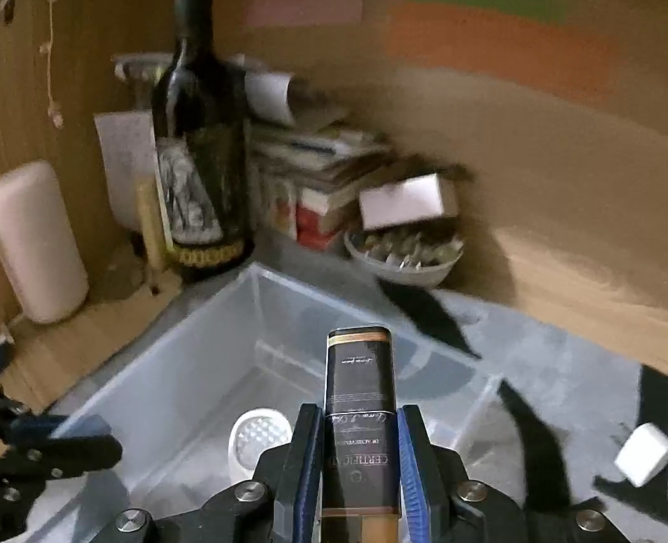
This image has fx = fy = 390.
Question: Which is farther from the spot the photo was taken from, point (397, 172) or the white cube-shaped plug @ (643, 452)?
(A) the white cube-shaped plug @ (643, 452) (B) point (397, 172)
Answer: (B) point (397, 172)

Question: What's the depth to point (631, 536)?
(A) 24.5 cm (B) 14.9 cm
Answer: (B) 14.9 cm

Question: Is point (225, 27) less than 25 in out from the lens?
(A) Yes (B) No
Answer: (A) Yes

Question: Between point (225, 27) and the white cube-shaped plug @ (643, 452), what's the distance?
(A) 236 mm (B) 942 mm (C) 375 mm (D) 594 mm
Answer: (D) 594 mm

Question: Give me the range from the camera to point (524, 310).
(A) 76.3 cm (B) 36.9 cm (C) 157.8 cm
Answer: (B) 36.9 cm

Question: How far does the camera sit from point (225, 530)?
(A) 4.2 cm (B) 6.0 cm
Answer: (B) 6.0 cm

